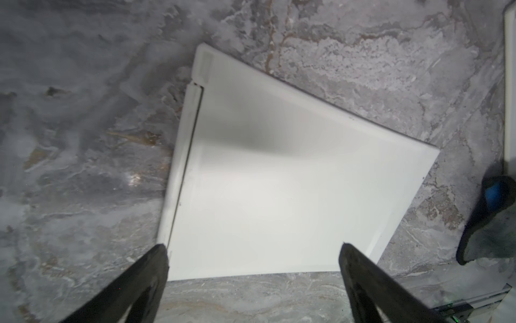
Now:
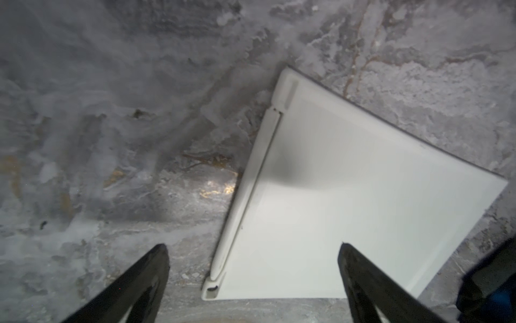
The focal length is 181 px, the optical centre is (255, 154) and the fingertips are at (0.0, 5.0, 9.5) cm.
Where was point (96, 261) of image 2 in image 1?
[27, 248]
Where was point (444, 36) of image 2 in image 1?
[354, 14]
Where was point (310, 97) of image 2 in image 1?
[230, 71]
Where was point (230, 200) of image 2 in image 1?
[166, 178]
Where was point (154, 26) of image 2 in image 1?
[56, 3]
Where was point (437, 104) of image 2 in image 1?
[360, 78]
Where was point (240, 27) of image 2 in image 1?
[148, 4]
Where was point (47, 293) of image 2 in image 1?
out of view
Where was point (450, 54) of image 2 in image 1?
[364, 31]
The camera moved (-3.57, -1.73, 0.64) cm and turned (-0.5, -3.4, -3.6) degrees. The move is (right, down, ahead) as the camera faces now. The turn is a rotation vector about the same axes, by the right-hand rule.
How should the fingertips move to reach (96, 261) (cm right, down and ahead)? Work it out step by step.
In image 1: (27, 248)
Lens distortion: small
Without the rotation = (27, 248) rotated by (0.5, 3.4, 3.6) degrees = (49, 227)
Parallax in x = 49 - 96 = -47 px
Pixels from centre = 49 - 255 = -206 px
Depth = (focal length * move right - pixels from centre * move ahead) / parallax = (181 * (-3.57) - (-206) * 0.64) / (-47) = (-646.17 - (-131.84)) / (-47) = -514.33 / (-47) = 10.9 cm
Right of the camera: about -9.6 cm
Down from the camera: about 6.0 cm
From the fingertips = (right, down, depth) - fingertips = (-9.6, 6.0, 10.9) - (0.0, 5.0, 9.5) = (-9.6, 1.0, 1.4) cm
Would the fingertips close on that exact spot? no
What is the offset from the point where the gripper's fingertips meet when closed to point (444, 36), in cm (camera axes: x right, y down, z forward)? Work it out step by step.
In image 1: (354, 14)
Lens distortion: small
Without the rotation = (354, 14) rotated by (0.5, 3.4, 3.6) degrees = (378, 13)
Parallax in x = 378 - 444 = -66 px
Pixels from centre = 378 - 255 = 123 px
Depth = (focal length * move right - pixels from centre * move ahead) / parallax = (181 * (-3.57) - 123 * 0.64) / (-66) = (-646.17 - 78.72) / (-66) = -724.89 / (-66) = 11.0 cm
Right of the camera: about 11.5 cm
Down from the camera: about -6.7 cm
From the fingertips = (right, down, depth) - fingertips = (11.5, -6.7, 11.0) - (0.0, 5.0, 9.5) = (11.5, -11.7, 1.5) cm
Would the fingertips close on that exact spot? no
